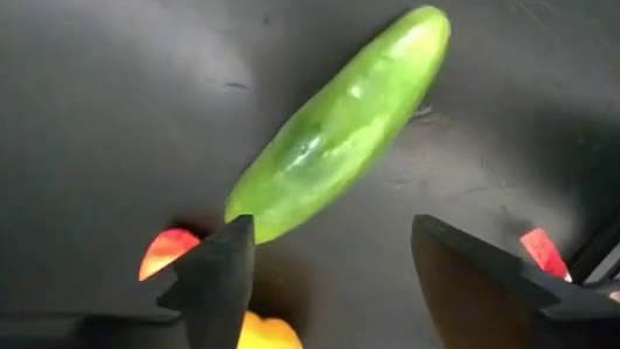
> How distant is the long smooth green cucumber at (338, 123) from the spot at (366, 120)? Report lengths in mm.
Approximately 14 mm.
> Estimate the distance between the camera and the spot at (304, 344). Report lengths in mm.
283 mm.
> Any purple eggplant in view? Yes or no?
no
